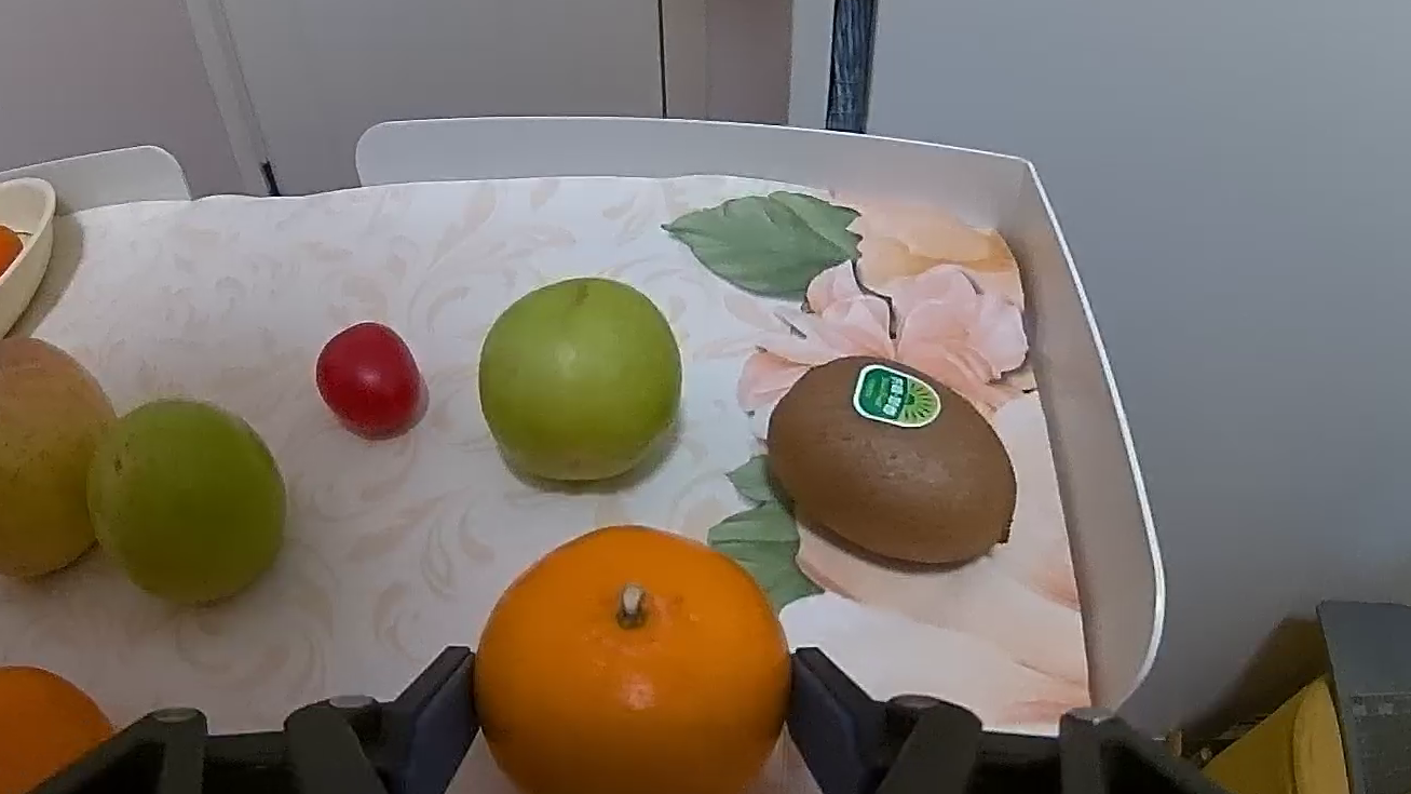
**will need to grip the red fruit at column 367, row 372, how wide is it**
The width across the red fruit at column 367, row 372 works out to 0.029m.

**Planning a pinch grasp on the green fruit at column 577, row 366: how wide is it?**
Width-wise, the green fruit at column 577, row 366 comes in at 0.051m.

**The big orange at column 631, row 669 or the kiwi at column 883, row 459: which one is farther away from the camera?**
Comparing the kiwi at column 883, row 459 and the big orange at column 631, row 669, the more distant object is the kiwi.

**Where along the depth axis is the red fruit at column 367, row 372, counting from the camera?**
Seen from the camera, the red fruit at column 367, row 372 lies at a depth of 0.222m.

